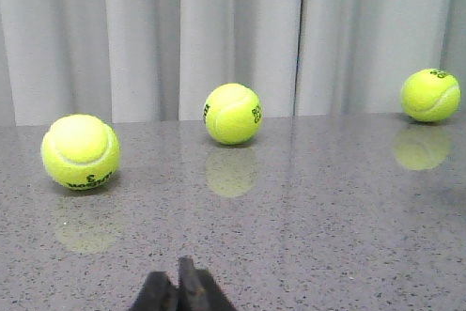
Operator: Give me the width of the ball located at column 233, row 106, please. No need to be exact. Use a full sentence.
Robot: In reality, the ball located at column 233, row 106 is 0.06 meters wide.
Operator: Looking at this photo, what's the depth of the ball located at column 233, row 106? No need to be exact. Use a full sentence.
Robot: The ball located at column 233, row 106 is at a depth of 0.48 meters.
